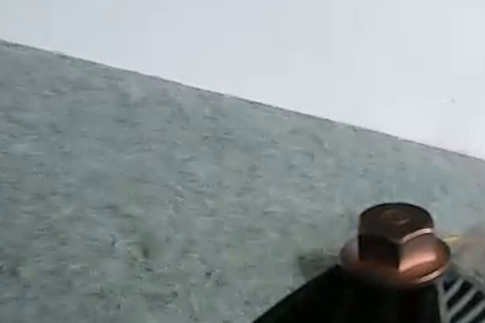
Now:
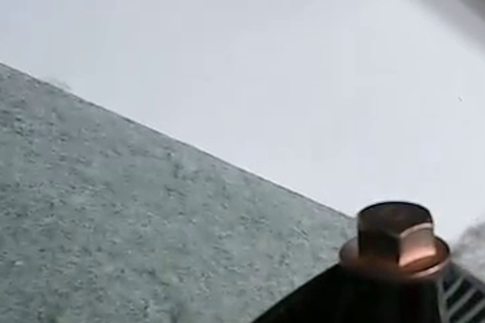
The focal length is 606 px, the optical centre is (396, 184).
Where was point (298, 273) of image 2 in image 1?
[272, 184]
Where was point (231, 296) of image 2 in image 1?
[202, 218]
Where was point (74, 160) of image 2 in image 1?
[10, 107]
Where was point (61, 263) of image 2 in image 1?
[14, 214]
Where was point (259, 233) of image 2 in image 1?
[223, 151]
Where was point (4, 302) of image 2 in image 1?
out of view
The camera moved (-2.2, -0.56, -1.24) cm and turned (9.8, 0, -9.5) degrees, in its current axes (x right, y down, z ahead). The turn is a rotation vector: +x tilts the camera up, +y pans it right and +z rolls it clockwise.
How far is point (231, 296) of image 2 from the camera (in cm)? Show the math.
Same point in image 1: (202, 218)
Lens distortion: small
Without the rotation = (202, 218) rotated by (-9.8, 0, 9.5) degrees = (186, 290)
Shift in x = 186 - 231 = -45 px
Pixels from centre = 186 - 396 = -210 px
Depth = (focal length × move right - pixels from centre × move ahead) / shift = (606 × (-2.2) - (-210) × (-1.24)) / (-45) = (-1333.2 - 260.4) / (-45) = -1593.6 / (-45) = 35.4 cm
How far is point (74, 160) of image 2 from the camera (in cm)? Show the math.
Same point in image 1: (10, 107)
Lens distortion: small
Without the rotation = (10, 107) rotated by (-9.8, 0, 9.5) degrees = (25, 149)
Shift in x = 25 - 74 = -49 px
Pixels from centre = 25 - 396 = -371 px
Depth = (focal length × move right - pixels from centre × move ahead) / shift = (606 × (-2.2) - (-371) × (-1.24)) / (-49) = (-1333.2 - 460.04) / (-49) = -1793.24 / (-49) = 36.6 cm
